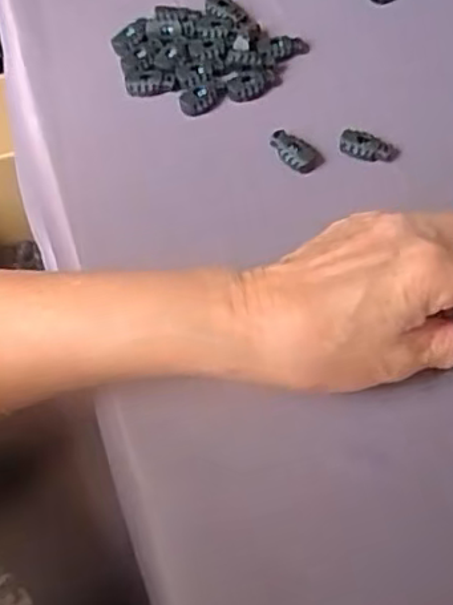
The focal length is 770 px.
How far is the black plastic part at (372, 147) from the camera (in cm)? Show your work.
Edges: (338, 140), (399, 154)
Real span ≈ 3.4 cm
Span in the image = √((399 - 338)² + (154 - 140)²) = 63 px
Depth = focal length × real span / span in the image = 770 × 3.4 / 63 = 41.6 cm
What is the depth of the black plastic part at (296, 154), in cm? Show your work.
Edges: (271, 136), (318, 167)
Real span ≈ 3.1 cm
Span in the image = √((318 - 271)² + (167 - 136)²) = 56 px
Depth = focal length × real span / span in the image = 770 × 3.1 / 56 = 42.6 cm
